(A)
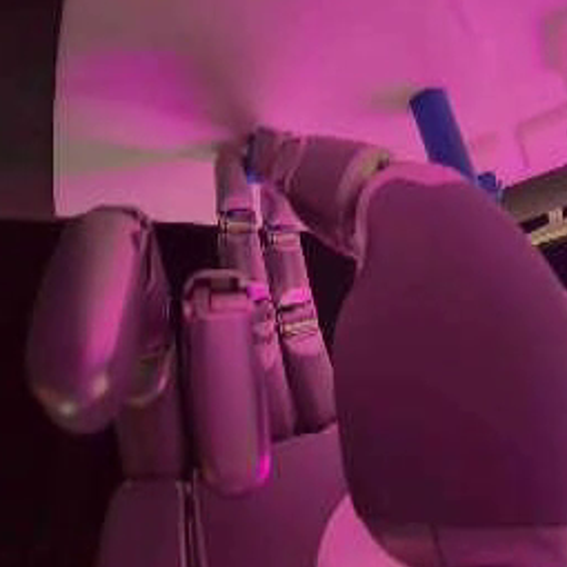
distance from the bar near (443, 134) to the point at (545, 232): 162.9 centimetres
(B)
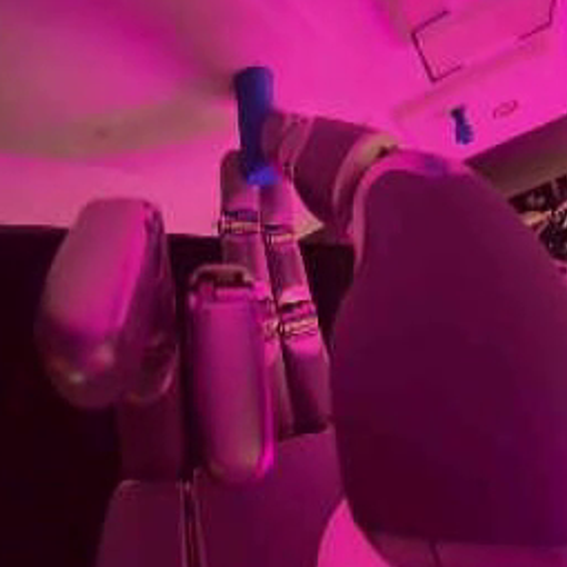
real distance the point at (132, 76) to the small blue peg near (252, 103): 5.5 centimetres
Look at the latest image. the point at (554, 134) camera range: 25.5 centimetres
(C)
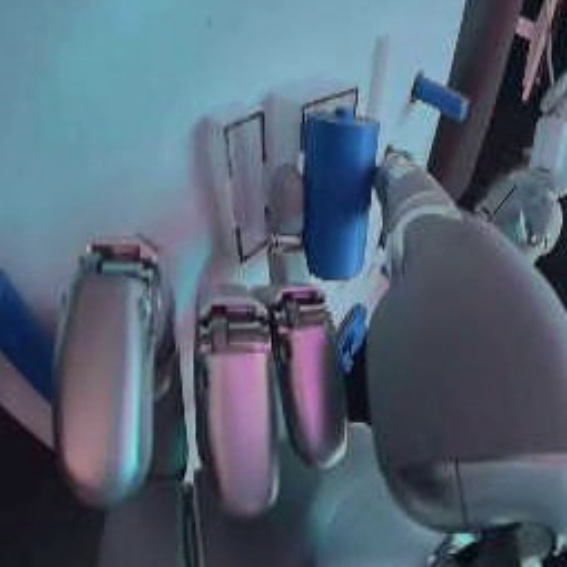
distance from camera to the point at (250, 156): 12.6 centimetres
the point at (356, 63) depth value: 15.2 centimetres
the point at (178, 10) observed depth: 8.2 centimetres
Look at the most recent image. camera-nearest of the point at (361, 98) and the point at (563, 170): the point at (361, 98)
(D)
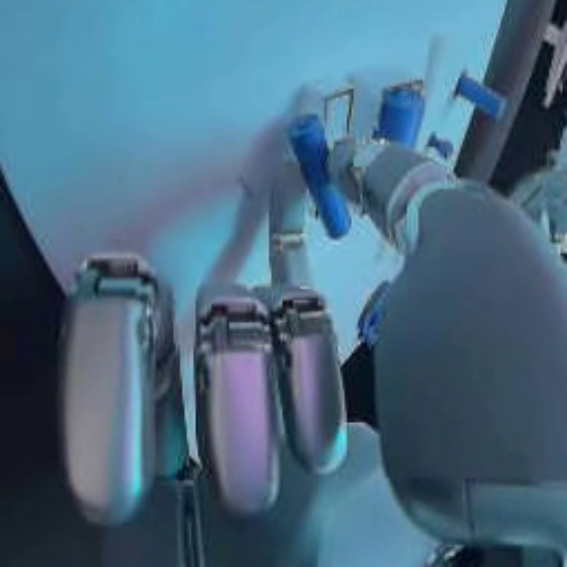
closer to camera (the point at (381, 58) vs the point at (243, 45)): the point at (243, 45)
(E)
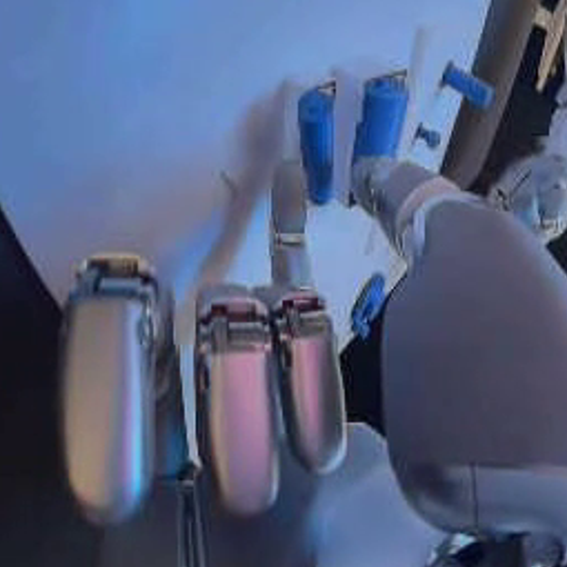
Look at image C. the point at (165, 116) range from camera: 9.9 centimetres
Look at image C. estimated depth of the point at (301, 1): 11.0 centimetres
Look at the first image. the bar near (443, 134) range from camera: 10.3 centimetres
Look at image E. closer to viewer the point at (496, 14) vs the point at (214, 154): the point at (214, 154)
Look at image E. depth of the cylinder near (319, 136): 12.6 centimetres
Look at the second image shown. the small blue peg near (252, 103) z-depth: 12.2 centimetres
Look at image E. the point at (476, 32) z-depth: 22.1 centimetres
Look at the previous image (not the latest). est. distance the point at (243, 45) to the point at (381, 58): 8.9 centimetres
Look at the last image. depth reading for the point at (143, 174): 10.2 centimetres
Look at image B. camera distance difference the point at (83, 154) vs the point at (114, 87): 3.5 centimetres
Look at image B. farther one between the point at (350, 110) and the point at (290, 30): the point at (350, 110)
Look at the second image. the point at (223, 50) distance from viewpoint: 11.4 centimetres
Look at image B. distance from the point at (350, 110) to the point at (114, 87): 13.4 centimetres
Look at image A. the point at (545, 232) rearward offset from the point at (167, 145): 99.0 centimetres
